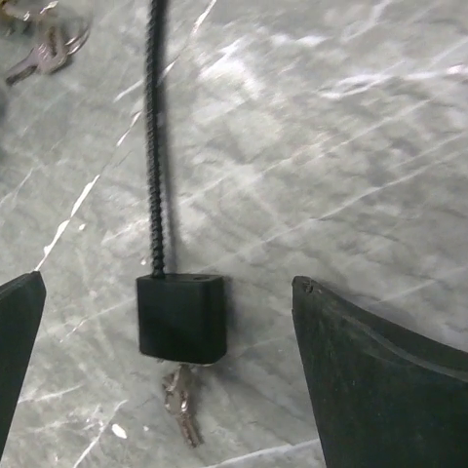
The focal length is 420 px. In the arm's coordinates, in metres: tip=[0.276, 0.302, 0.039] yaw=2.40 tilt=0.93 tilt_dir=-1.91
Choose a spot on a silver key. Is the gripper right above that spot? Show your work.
Silver key: at (177, 382)
Spot straight below the gripper: (181, 280)
Gap right in the image ≈ -0.010 m
Gap up in the image ≈ -0.047 m
Image right, in the arm's axes = (cos(yaw), sin(yaw)) = (cos(2.40), sin(2.40)) = (-0.737, 0.675)
Image up, in the arm's axes = (-sin(yaw), cos(yaw)) = (-0.675, -0.737)
Move = gap right × image right + gap up × image up = -0.010 × (-0.737, 0.675) + (-0.047) × (-0.675, -0.737) = (0.039, 0.028) m
Goal = tip + move = (0.276, 0.302) + (0.039, 0.028) = (0.315, 0.330) m
Distance to move = √(0.039² + 0.028²) = 0.048 m
Lined up (within 0.02 m)? 0.048 ≥ 0.02, so no
